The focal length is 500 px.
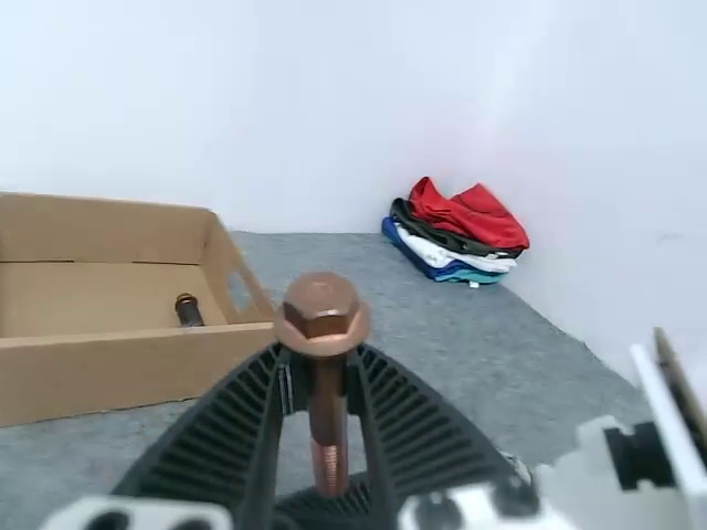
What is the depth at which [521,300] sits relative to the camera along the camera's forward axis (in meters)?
0.77

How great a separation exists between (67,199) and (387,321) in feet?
1.12

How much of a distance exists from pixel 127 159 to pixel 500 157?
0.54m

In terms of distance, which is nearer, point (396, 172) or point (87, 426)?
point (87, 426)

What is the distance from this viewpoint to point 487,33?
2.275 feet

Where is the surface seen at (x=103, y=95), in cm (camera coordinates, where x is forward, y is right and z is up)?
(45.9, -22.8, 15.6)

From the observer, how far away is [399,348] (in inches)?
21.15

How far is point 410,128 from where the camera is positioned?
70.8 cm

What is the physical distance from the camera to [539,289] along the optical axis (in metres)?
0.75

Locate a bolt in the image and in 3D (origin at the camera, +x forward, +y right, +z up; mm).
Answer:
(320, 314), at (105, -6, -10)

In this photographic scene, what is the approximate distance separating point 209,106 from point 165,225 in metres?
0.14

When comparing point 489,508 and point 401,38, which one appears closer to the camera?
point 489,508

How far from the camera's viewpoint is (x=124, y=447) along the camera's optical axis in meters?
0.32

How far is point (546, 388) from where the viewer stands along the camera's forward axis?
1.891 ft

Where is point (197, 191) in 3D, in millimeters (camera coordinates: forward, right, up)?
(567, -175, 84)

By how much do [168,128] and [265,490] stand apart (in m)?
0.49

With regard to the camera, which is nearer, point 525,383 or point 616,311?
point 525,383

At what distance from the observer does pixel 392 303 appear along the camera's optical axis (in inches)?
24.28
